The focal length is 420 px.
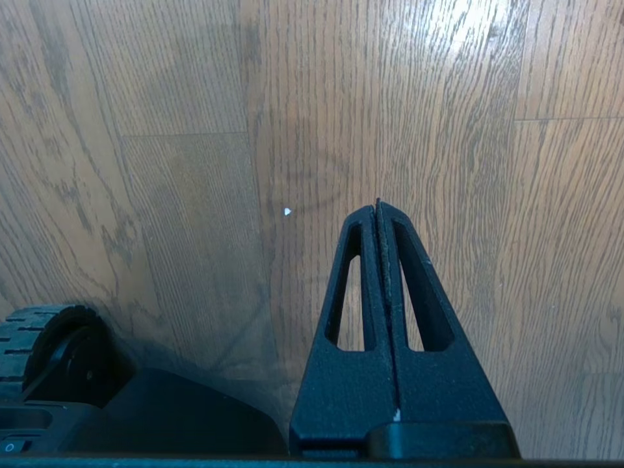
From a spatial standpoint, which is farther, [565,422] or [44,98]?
[565,422]

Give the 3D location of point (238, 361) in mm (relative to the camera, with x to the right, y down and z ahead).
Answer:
(-92, 157, 525)

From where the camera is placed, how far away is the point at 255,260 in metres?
0.46

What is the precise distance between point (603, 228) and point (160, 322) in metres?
0.51

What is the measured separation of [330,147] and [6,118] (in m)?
0.31

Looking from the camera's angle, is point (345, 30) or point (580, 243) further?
point (580, 243)

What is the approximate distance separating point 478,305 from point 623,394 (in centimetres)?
24.6

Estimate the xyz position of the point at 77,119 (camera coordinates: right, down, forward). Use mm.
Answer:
(-225, -111, 414)

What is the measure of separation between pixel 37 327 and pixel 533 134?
20.31 inches

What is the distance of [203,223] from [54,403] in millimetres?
203

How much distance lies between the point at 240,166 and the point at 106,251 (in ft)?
0.60

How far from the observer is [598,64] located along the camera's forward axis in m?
0.36

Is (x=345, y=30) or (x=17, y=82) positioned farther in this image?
(x=17, y=82)

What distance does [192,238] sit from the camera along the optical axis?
0.46m

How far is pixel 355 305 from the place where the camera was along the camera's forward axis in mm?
477

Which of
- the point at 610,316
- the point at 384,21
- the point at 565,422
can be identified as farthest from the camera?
the point at 565,422

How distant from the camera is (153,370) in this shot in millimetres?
490

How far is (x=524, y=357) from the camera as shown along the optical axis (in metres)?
0.49

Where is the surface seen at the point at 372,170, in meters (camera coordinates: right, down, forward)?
(0.060, -0.064, 0.413)

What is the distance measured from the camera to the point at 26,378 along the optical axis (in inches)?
15.66

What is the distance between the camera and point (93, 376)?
487 millimetres

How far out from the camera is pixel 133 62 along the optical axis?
389 millimetres

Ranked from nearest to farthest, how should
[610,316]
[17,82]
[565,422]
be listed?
[17,82] < [610,316] < [565,422]
